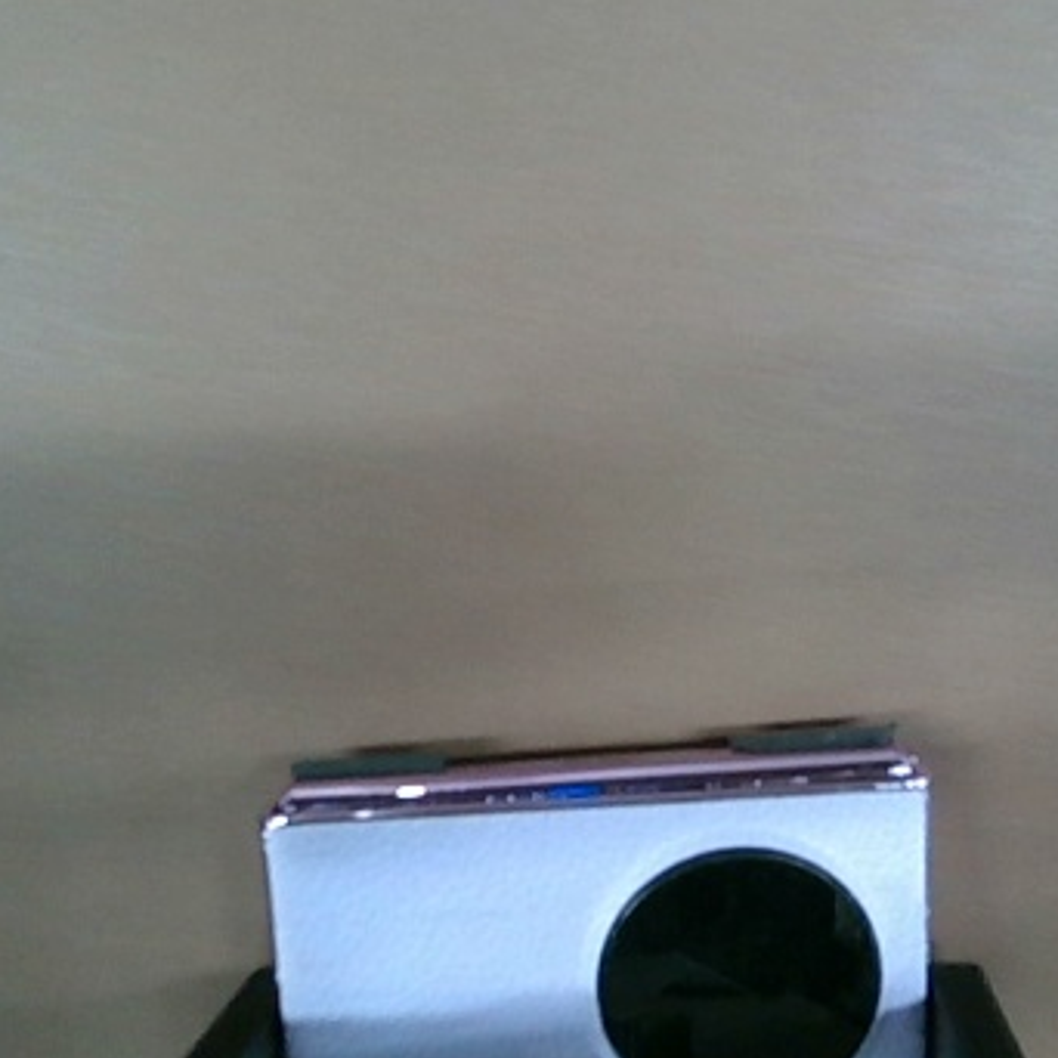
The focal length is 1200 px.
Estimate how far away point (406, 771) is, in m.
0.14
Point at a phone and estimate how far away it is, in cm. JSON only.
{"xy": [607, 988], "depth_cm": 13.2}
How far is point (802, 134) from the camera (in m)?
0.14
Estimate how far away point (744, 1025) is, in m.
0.13
